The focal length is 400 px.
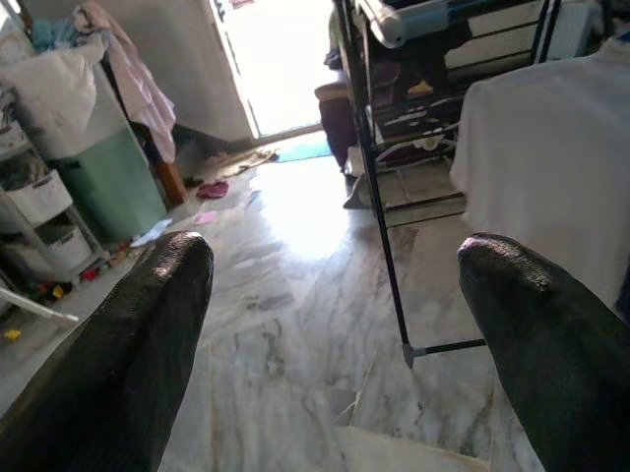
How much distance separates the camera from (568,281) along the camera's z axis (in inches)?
2.85

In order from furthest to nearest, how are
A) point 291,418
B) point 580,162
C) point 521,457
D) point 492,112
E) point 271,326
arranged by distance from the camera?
point 271,326, point 291,418, point 521,457, point 492,112, point 580,162

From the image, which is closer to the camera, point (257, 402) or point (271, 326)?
point (257, 402)

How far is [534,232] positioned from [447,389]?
0.60 meters

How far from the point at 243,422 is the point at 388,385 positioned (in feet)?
1.26

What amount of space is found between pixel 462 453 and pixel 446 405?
114 millimetres

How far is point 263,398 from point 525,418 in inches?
43.03

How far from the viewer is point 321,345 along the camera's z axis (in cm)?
118.9

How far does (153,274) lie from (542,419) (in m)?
0.08

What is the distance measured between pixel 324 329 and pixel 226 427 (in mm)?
391

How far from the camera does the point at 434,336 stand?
3.664 feet

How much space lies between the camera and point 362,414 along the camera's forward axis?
96.7cm

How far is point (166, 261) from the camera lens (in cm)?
7.9

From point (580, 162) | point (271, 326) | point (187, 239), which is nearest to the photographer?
point (187, 239)

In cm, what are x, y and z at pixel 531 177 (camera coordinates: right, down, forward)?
(26.4, -7.2, 49.2)

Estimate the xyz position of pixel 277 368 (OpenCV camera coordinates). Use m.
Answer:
(-0.119, 0.386, 1.154)

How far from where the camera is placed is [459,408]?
921 millimetres

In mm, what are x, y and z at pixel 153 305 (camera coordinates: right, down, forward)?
(-28, 12, 67)

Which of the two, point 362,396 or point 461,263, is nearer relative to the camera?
point 461,263

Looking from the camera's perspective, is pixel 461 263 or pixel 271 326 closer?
pixel 461 263

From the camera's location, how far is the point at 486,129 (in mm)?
525

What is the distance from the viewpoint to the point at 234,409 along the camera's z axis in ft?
3.49

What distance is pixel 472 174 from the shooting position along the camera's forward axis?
1.888 ft
